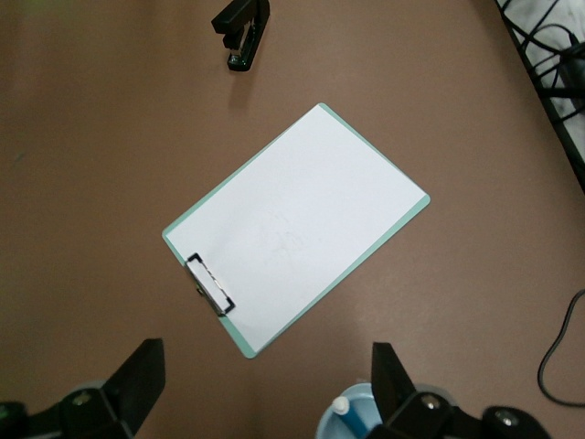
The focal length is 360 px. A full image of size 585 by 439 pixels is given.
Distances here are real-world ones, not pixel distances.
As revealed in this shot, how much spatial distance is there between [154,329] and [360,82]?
46.0cm

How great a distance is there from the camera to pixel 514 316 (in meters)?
0.396

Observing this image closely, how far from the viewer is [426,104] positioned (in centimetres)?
50.4

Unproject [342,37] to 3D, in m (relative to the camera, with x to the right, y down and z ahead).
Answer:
(0.077, -0.299, 0.571)

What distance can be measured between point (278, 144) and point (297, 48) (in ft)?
0.596

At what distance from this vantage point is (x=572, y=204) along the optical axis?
42.4 cm

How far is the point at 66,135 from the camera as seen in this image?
0.610m

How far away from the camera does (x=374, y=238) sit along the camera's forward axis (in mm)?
453

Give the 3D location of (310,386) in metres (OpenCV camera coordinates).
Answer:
(0.018, 0.193, 0.411)

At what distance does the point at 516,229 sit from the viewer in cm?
42.7

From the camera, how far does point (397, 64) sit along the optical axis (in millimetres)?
535

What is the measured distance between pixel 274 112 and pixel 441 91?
0.246m

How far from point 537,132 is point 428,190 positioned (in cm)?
16.5

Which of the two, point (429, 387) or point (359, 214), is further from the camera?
point (359, 214)

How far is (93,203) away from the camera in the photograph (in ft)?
1.811

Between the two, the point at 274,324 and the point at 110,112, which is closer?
the point at 274,324

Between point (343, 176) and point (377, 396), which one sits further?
point (343, 176)
